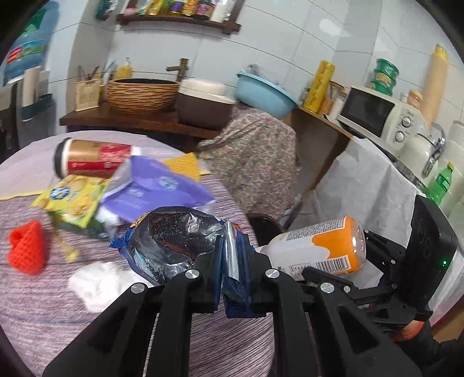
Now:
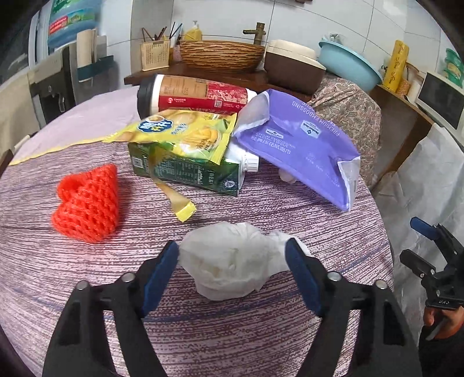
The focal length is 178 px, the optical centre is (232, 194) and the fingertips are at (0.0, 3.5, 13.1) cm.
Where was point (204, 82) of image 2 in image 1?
[98, 146]
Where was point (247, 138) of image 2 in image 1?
[111, 201]
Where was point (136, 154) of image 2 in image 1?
[50, 214]
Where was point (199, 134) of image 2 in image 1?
[81, 202]
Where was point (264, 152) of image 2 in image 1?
[121, 212]
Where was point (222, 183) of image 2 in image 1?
[99, 235]
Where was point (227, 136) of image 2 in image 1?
[95, 203]
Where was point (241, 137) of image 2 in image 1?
[105, 202]
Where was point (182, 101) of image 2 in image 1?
[83, 165]
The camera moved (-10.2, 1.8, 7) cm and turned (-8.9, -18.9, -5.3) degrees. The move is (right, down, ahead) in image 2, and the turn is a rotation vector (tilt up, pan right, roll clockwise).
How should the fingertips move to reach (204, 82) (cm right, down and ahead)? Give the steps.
In image 1: (98, 146)
Lens distortion: too large to triangulate
Depth ≈ 22.5 cm
Right of the camera ≈ -4.2 cm
Down from the camera ≈ -16.7 cm
From the fingertips = (right, down, depth) - fingertips = (-4.2, -16.7, 22.5) - (0.0, 3.5, 13.1) = (-4.2, -20.2, 9.4) cm
Between the fingers? no
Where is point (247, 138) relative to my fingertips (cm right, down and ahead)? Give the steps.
In image 1: (111, 201)
Lens distortion: too large to triangulate
Depth ≈ 16.4 cm
Right of the camera ≈ 1.4 cm
Down from the camera ≈ -5.4 cm
From the fingertips = (right, down, depth) - fingertips = (1.4, -5.4, 16.4) - (0.0, 3.5, 13.1) = (1.4, -8.9, 3.3) cm
Between the fingers? no
